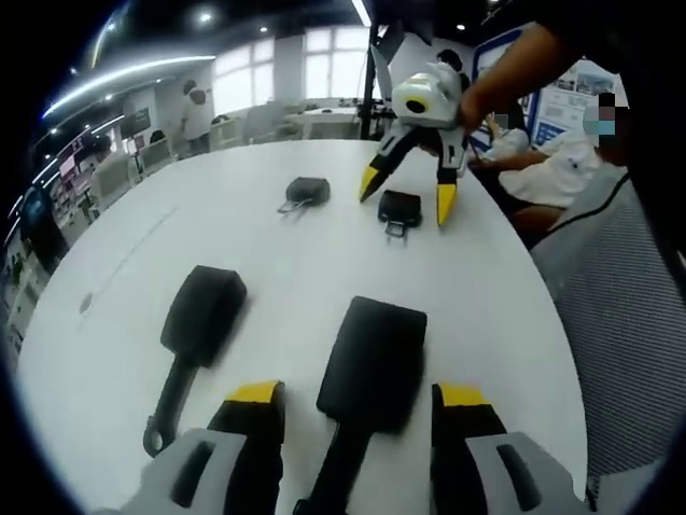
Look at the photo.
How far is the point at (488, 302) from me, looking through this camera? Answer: 17.5cm
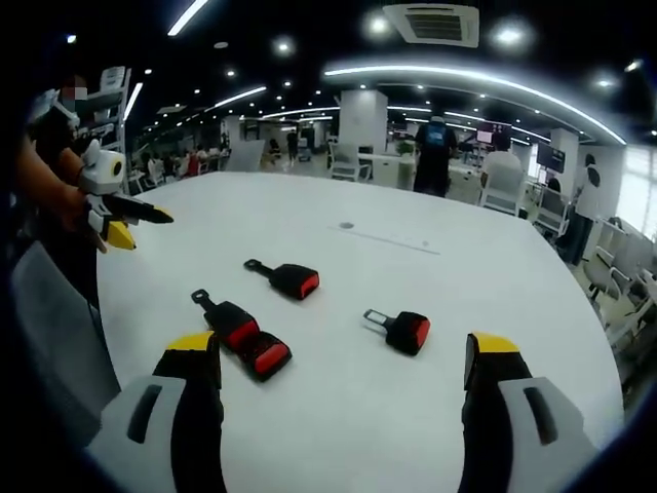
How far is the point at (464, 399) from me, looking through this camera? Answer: 15.8cm
